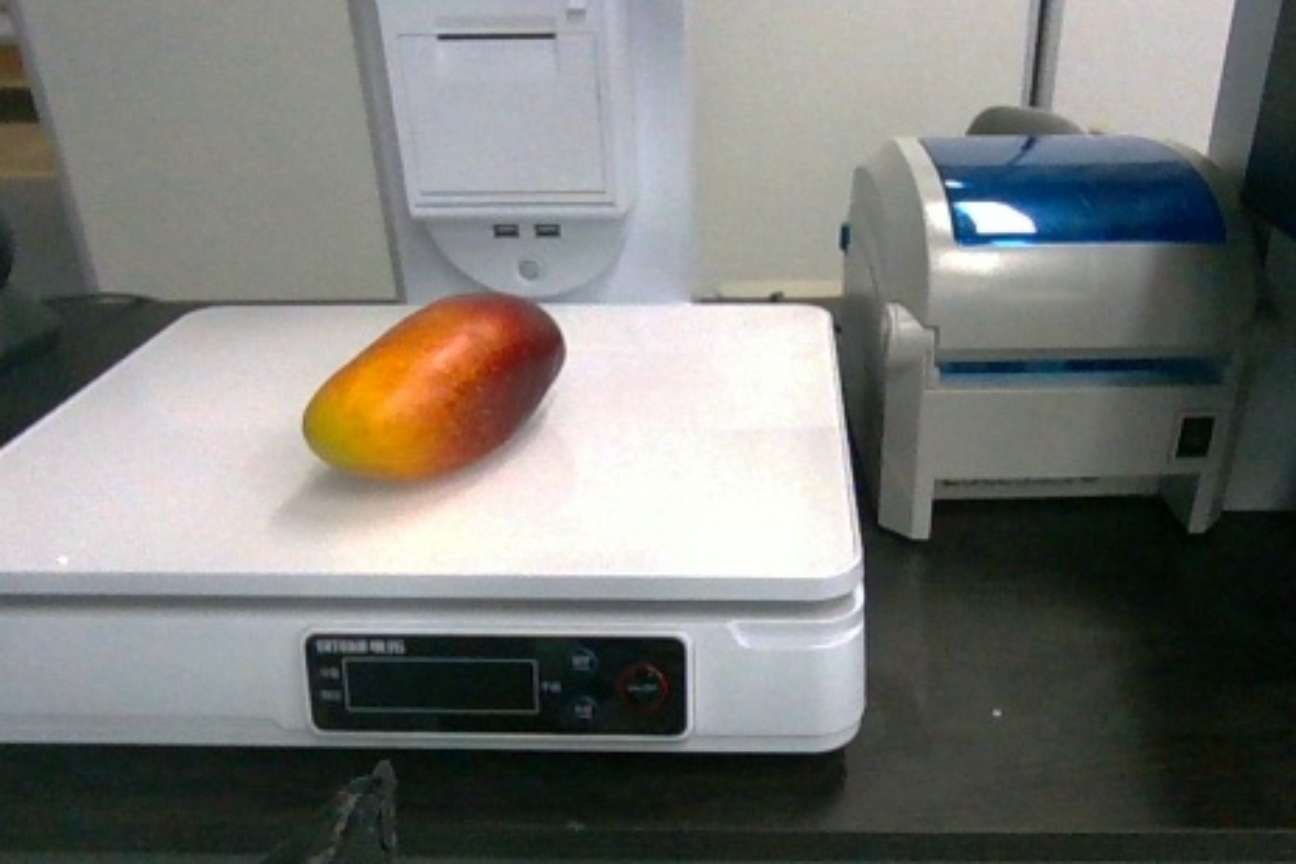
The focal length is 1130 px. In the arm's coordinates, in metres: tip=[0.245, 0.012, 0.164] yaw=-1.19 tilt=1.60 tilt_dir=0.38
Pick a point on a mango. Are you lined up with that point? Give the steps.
Mango: pixel (453, 380)
Where the gripper would land if lowered straight down: below the image
Error right in the image ≈ -0.117 m
Error up in the image ≈ 0.321 m
Image right, in the arm's axes = (cos(yaw), sin(yaw)) = (cos(-1.19), sin(-1.19)) = (0.372, -0.928)
Image up, in the arm's axes = (-sin(yaw), cos(yaw)) = (0.928, 0.372)
Move = error right × image right + error up × image up = -0.117 × (0.372, -0.928) + 0.321 × (0.928, 0.372) = (0.254, 0.228) m
Target = tip + move = (0.245, 0.012) + (0.254, 0.228) = (0.499, 0.240) m
Length of the move = √(0.254² + 0.228²) = 0.341 m
Lined up (within 0.02 m)? 0.341 ≥ 0.02, so no
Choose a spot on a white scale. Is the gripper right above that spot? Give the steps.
White scale: pixel (29, 618)
Where the gripper would land if lowered straight down: below the image
Error right in the image ≈ -0.258 m
Error up in the image ≈ 0.253 m
Image right, in the arm's axes = (cos(yaw), sin(yaw)) = (cos(-1.19), sin(-1.19)) = (0.372, -0.928)
Image up, in the arm's axes = (-sin(yaw), cos(yaw)) = (0.928, 0.372)
Move = error right × image right + error up × image up = -0.258 × (0.372, -0.928) + 0.253 × (0.928, 0.372) = (0.139, 0.334) m
Target = tip + move = (0.245, 0.012) + (0.139, 0.334) = (0.384, 0.346) m
Length of the move = √(0.139² + 0.334²) = 0.362 m
Lined up (within 0.02 m)? 0.362 ≥ 0.02, so no
